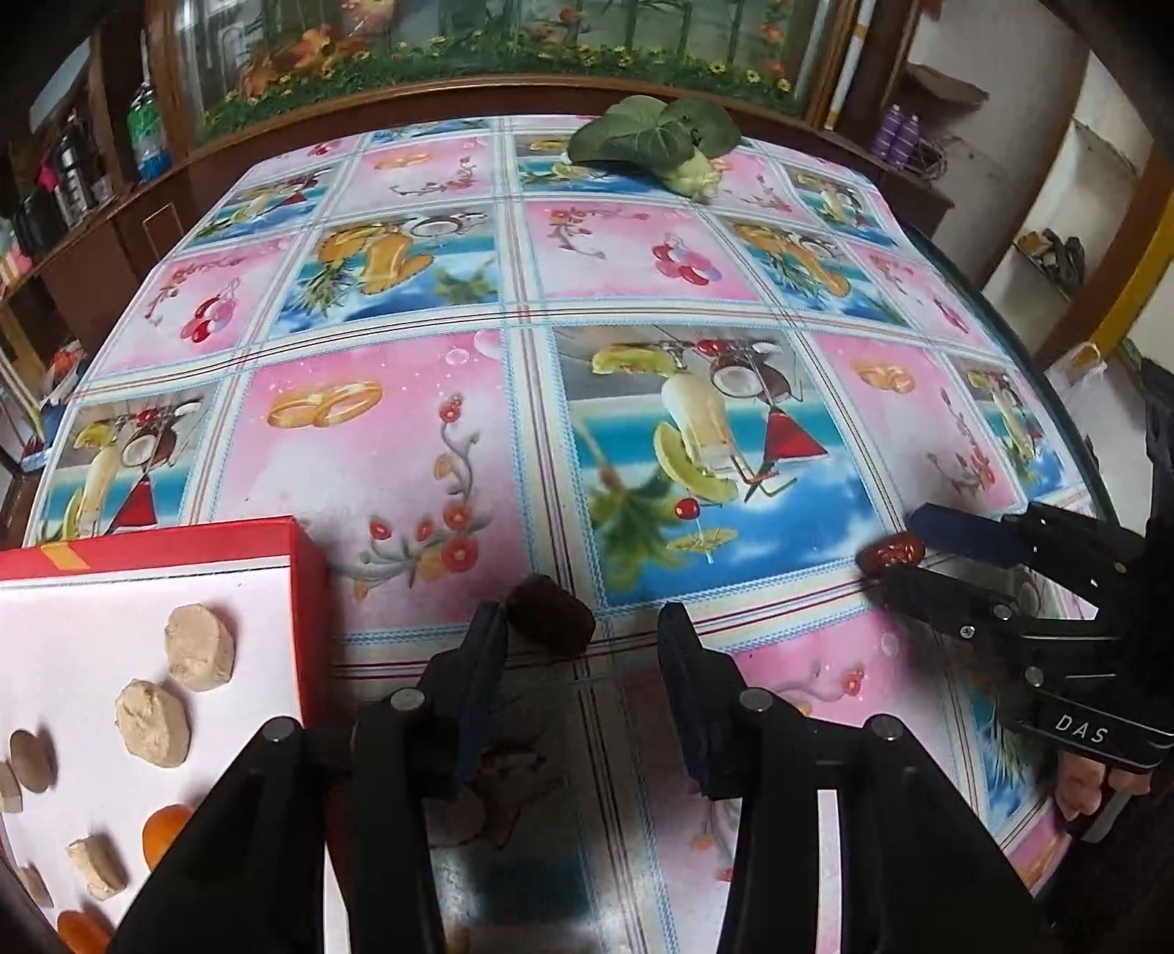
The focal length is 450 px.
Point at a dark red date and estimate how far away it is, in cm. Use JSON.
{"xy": [551, 613], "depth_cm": 11.8}
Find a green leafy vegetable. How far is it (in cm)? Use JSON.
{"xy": [656, 144], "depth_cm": 25.6}
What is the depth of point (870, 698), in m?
0.118
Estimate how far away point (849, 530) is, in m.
0.150
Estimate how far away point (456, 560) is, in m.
0.131
